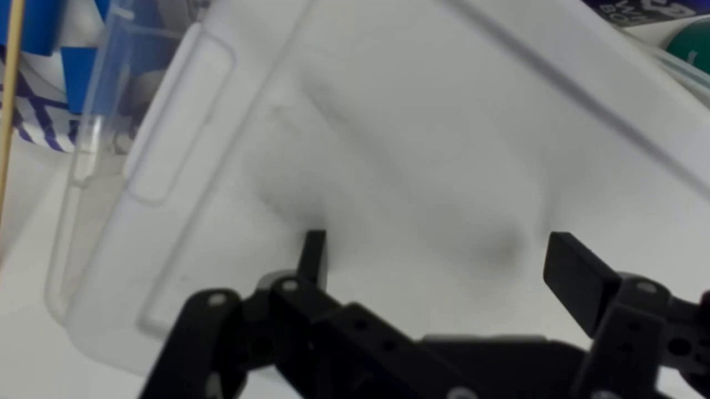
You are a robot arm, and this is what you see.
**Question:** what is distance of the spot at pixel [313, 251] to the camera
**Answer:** Roughly 13.8 centimetres

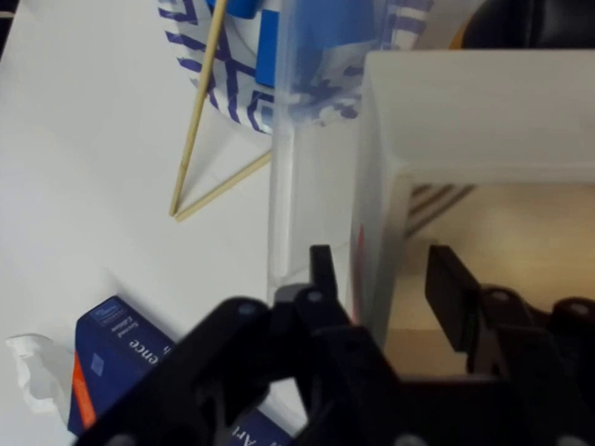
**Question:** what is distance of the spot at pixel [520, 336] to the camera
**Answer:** Roughly 10.1 centimetres

